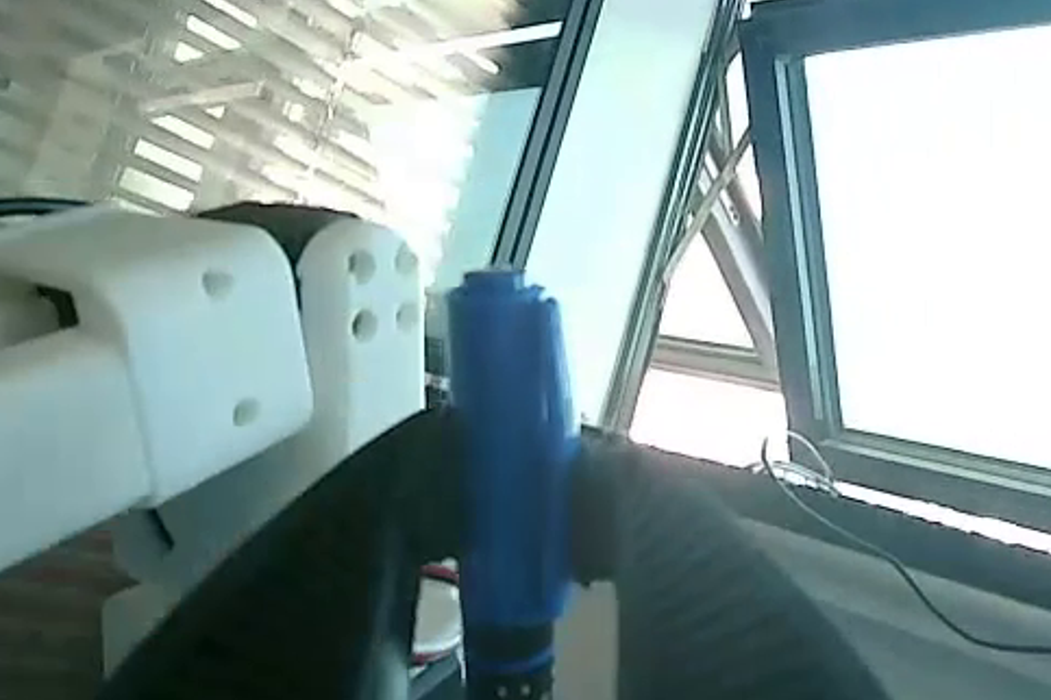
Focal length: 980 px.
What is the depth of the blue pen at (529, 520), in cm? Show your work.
Physical size ≈ 1.3 cm
Edges: (463, 523), (570, 519)
Apparent size = √((570 - 463)² + (523 - 519)²) = 107 px
Distance from the camera = focal length · physical size / apparent size = 980 · 1.3 / 107 = 11.9 cm
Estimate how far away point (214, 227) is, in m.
0.15
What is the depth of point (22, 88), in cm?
58.4
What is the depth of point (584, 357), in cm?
85.6
